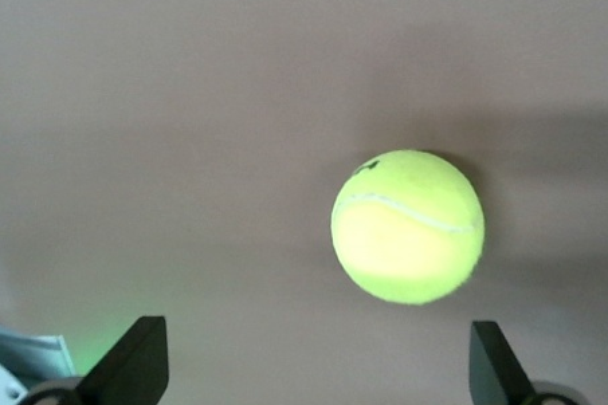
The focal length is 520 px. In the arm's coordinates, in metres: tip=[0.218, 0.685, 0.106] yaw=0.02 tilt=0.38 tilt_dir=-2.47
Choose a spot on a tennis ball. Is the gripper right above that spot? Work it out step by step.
Tennis ball: pixel (407, 225)
Spot straight below the gripper: (356, 270)
Error right in the picture ≈ 0.018 m
Error up in the picture ≈ 0.021 m
Picture right, in the arm's axes = (cos(yaw), sin(yaw)) = (cos(0.02), sin(0.02)) = (1.000, 0.020)
Picture up, in the arm's axes = (-sin(yaw), cos(yaw)) = (-0.020, 1.000)
Move = error right × picture right + error up × picture up = 0.018 × (1.000, 0.020) + 0.021 × (-0.020, 1.000) = (0.018, 0.021) m
New position = tip + move = (0.218, 0.685) + (0.018, 0.021) = (0.236, 0.706) m
Distance to move = √(0.018² + 0.021²) = 0.028 m
Lined up (within 0.02 m)? 0.028 ≥ 0.02, so no
